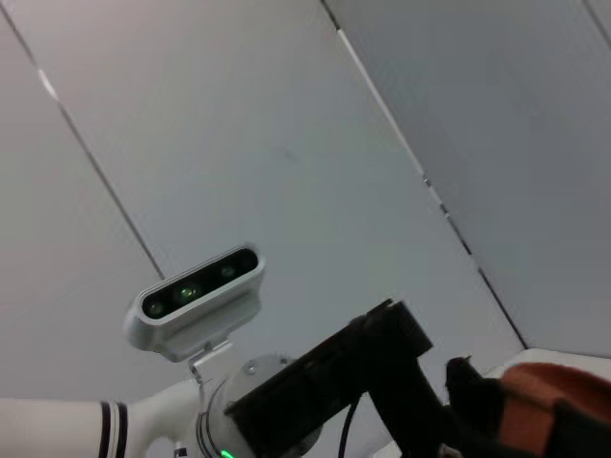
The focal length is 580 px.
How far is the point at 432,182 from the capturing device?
94.2cm

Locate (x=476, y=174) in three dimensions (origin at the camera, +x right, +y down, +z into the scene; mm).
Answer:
(239, -82, 842)

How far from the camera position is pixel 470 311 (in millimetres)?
935

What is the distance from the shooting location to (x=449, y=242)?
937 mm

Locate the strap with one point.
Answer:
(548, 387)

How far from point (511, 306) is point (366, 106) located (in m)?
0.397

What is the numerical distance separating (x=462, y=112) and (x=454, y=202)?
6.76 inches

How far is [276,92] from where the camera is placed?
89.7cm

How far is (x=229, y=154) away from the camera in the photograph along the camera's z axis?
0.873 meters

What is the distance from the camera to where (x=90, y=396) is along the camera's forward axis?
2.654ft

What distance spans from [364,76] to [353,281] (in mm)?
330

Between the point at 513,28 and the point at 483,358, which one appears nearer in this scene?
the point at 513,28

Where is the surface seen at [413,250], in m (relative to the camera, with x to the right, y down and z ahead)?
(0.163, 0.032, 0.924)

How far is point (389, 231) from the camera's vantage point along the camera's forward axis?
0.918 m

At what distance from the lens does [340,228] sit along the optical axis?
0.901 meters

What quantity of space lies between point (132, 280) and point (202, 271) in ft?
1.516

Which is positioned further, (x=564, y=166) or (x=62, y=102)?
(x=62, y=102)

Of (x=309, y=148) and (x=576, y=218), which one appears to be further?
(x=309, y=148)
